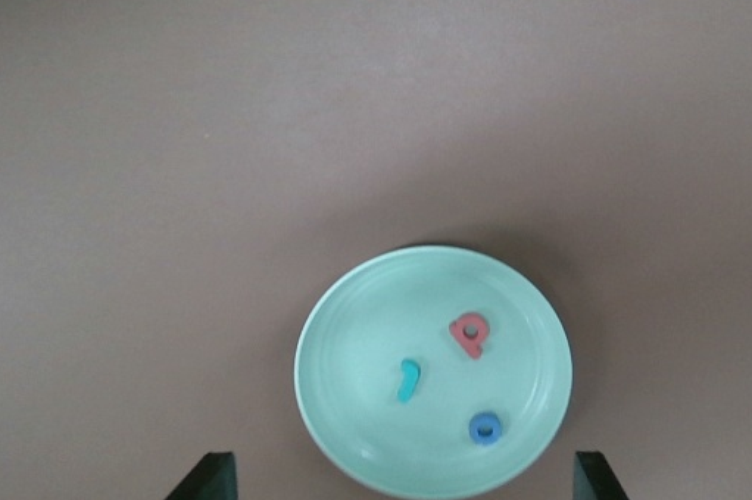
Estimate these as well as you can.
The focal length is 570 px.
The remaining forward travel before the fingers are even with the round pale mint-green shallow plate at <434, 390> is 26.1 cm.
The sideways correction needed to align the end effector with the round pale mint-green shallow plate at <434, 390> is 0.4 cm right.
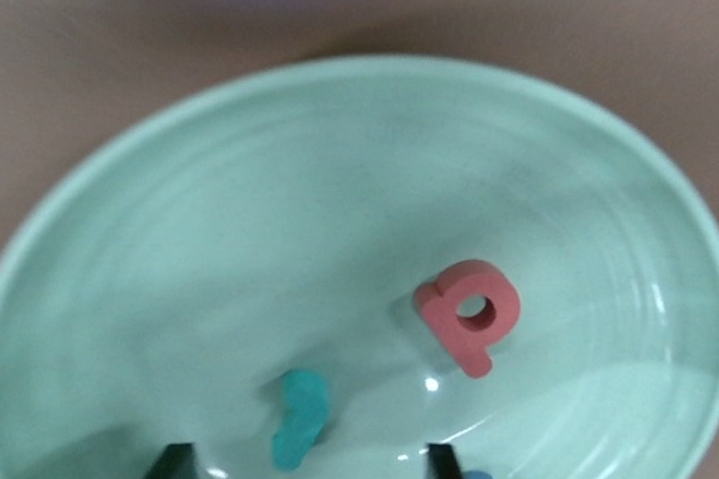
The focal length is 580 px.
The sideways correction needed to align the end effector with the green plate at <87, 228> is 4.6 cm left.
